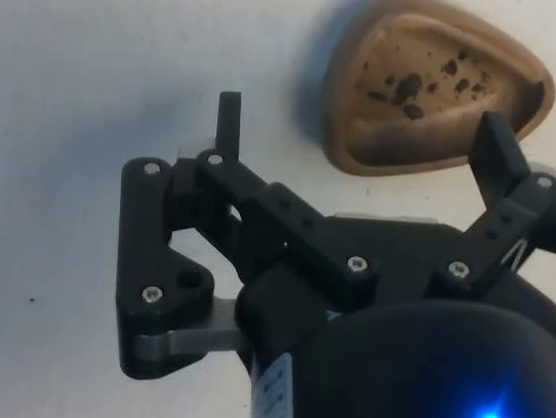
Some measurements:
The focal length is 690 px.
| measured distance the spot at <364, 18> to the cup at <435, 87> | 4 cm |
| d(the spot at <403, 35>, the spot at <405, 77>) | 2 cm |
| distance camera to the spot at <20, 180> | 30 cm |
